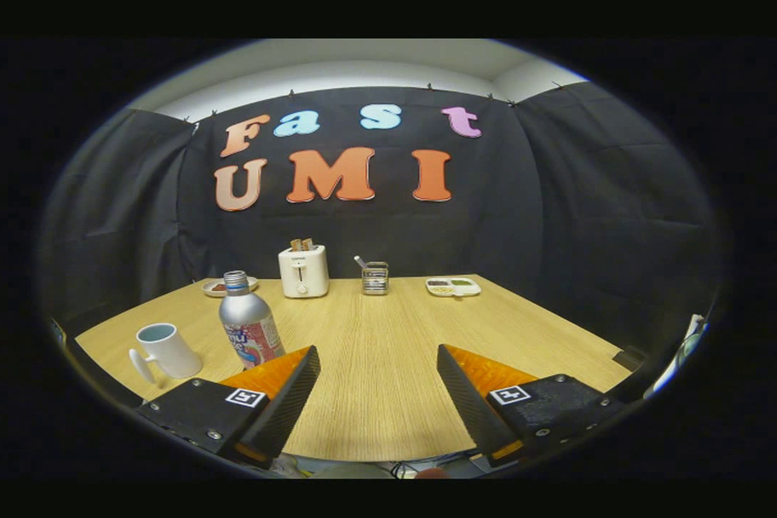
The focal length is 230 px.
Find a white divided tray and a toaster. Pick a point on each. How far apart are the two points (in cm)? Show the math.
White divided tray: pixel (452, 285), depth ≈ 72.2 cm
Toaster: pixel (303, 271), depth ≈ 70.8 cm
Offset in the image plane ≈ 48.3 cm
Depth offset = 72.2 − 70.8 = 1.4 cm
Straight-line distance = √(offset in the image plane² + depth offset²) = √(48.3² + 1.4²) = 48.3 cm
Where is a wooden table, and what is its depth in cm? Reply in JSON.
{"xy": [365, 338], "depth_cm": 43.5}
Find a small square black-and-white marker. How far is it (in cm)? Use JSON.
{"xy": [244, 396], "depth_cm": 6.9}
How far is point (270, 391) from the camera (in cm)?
8.6
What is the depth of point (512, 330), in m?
0.391
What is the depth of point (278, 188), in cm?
91.9
